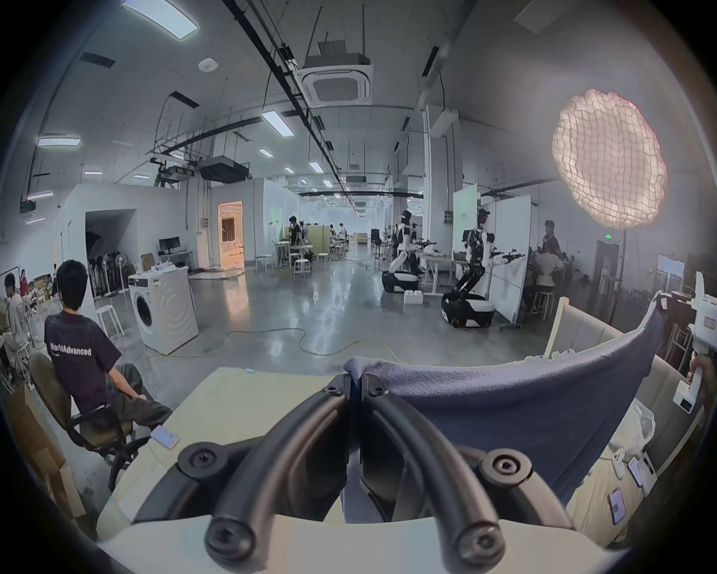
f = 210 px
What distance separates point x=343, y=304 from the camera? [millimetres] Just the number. 3343
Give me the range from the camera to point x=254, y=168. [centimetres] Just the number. 581.4
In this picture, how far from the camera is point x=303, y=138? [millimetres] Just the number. 5263
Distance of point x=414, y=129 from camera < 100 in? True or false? False
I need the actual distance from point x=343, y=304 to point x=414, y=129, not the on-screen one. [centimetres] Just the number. 573.6
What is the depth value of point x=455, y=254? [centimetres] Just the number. 339.5
